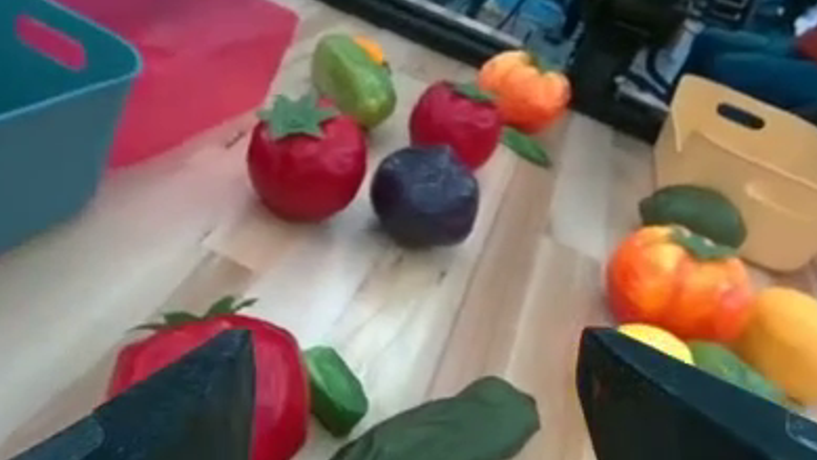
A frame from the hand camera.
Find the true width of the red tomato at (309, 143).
about 0.064 m
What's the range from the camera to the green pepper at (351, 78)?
about 0.495 m
